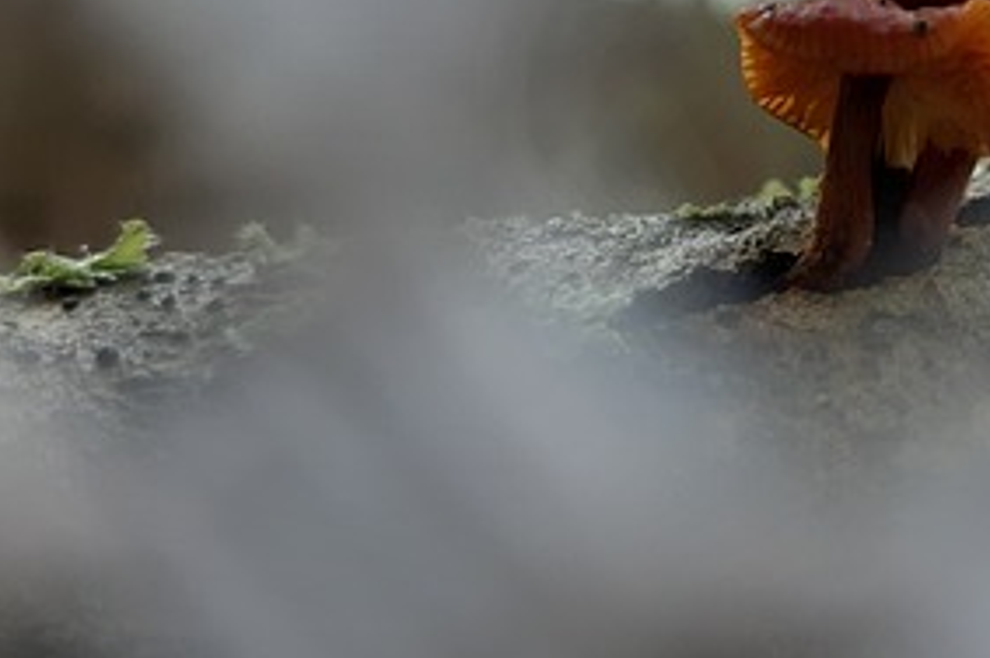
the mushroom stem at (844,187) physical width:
0.006 m
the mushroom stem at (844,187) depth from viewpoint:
0.196 m
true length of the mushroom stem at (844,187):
0.022 m
